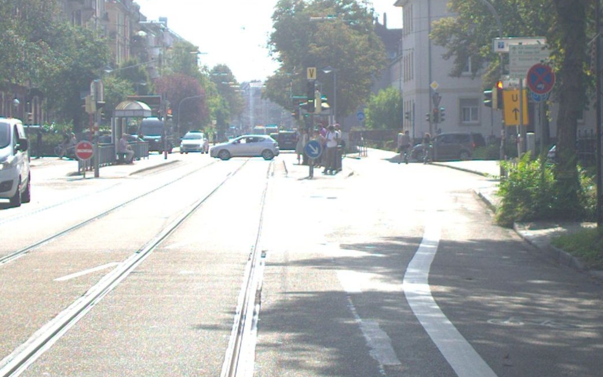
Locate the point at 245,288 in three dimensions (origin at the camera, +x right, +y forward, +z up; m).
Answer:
(-0.55, 19.56, -0.98)

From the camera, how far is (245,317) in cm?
1656

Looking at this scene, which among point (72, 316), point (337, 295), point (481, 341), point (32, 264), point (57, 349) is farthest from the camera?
point (32, 264)

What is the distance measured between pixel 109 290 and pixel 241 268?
10.4ft

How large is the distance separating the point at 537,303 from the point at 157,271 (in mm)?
4820

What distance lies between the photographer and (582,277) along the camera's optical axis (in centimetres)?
2255

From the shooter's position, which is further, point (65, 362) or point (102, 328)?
point (102, 328)

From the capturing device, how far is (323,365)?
13103 mm

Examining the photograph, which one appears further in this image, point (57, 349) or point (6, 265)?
point (6, 265)

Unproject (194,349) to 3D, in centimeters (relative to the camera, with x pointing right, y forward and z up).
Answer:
(-75, 1391, -112)

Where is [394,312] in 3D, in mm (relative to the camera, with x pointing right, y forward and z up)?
(793, 17134, -1053)

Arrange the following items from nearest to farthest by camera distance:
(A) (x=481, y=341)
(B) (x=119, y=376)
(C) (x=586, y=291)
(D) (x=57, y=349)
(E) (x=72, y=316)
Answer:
(B) (x=119, y=376) < (D) (x=57, y=349) < (A) (x=481, y=341) < (E) (x=72, y=316) < (C) (x=586, y=291)

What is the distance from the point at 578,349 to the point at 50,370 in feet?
13.2

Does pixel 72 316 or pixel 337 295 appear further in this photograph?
pixel 337 295

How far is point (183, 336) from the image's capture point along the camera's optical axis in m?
14.8

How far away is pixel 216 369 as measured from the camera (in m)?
13.0

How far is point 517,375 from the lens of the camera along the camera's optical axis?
12.9m

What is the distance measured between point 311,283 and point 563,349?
19.8ft

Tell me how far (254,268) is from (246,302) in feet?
13.7

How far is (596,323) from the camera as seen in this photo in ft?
55.8

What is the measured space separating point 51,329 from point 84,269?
21.4ft

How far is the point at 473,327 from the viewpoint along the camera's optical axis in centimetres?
1587

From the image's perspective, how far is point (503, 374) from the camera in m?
12.8
